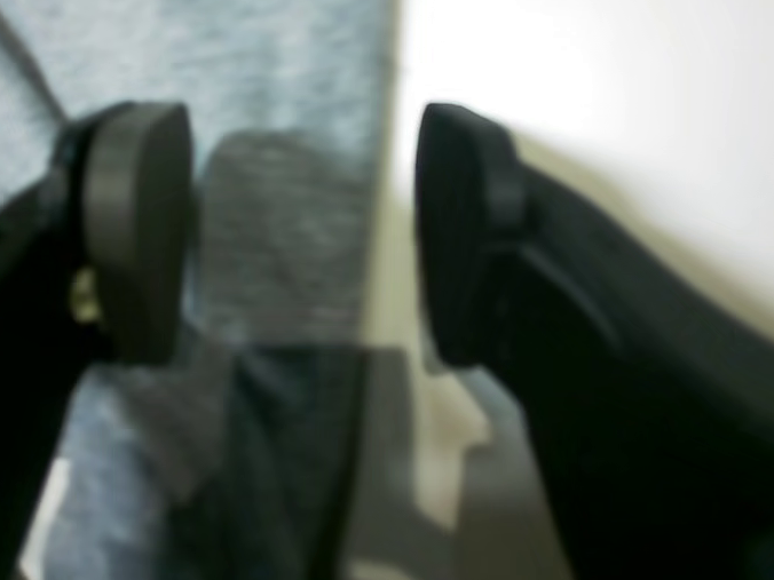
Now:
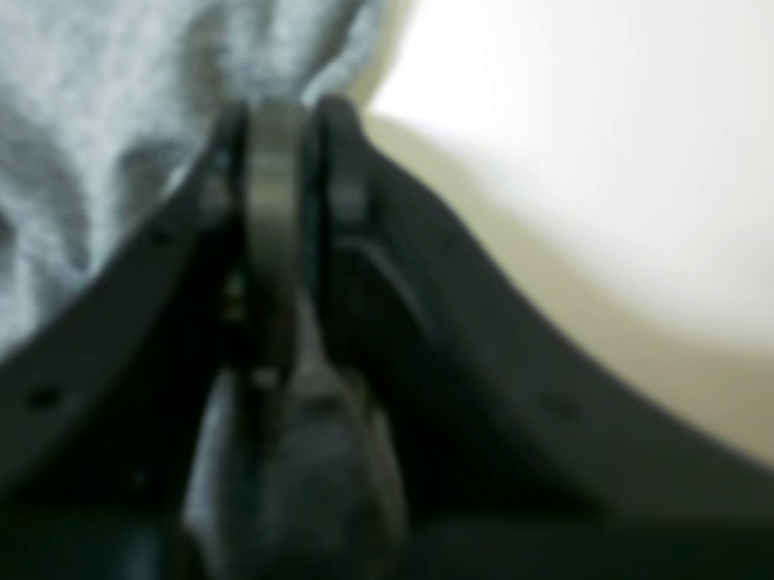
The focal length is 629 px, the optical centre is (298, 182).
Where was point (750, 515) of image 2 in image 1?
on the gripper
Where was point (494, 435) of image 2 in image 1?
on the gripper
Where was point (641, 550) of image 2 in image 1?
on the gripper
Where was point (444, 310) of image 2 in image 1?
on the gripper
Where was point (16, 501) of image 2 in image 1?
on the gripper
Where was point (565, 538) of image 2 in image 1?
on the gripper
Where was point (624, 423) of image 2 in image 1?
on the gripper
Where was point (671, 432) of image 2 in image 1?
on the gripper
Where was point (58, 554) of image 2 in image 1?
on the gripper
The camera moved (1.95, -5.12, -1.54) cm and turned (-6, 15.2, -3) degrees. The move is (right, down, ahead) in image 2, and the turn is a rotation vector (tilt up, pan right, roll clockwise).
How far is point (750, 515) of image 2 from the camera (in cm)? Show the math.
Same point in image 1: it moves with the camera, so can't triangulate
Depth ≈ 4.7 cm
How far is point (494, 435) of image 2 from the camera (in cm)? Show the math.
Same point in image 1: it moves with the camera, so can't triangulate
Depth ≈ 5.8 cm
